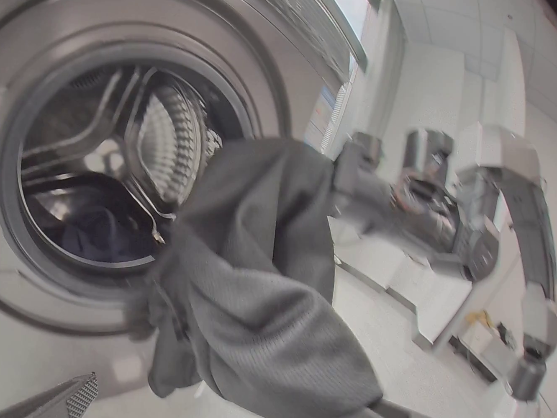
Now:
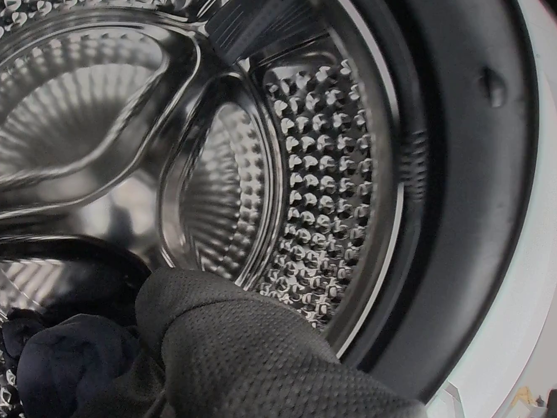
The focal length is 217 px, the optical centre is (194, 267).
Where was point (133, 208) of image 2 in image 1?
[112, 155]
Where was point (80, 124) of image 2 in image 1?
[77, 114]
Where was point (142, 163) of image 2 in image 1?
[113, 131]
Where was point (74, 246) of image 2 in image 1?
[82, 180]
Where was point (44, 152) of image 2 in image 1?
[59, 132]
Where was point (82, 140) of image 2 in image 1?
[79, 123]
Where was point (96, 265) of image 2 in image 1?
[95, 190]
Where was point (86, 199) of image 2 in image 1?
[87, 154]
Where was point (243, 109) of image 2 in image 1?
[169, 88]
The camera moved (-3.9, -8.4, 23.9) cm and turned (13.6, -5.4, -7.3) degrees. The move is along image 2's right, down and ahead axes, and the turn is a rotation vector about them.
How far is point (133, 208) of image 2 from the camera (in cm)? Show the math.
Same point in image 1: (112, 155)
Lens distortion: too large to triangulate
Estimated depth ≈ 24.7 cm
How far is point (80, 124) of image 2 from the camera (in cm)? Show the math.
Same point in image 1: (77, 114)
Lens distortion: too large to triangulate
Estimated depth ≈ 19.9 cm
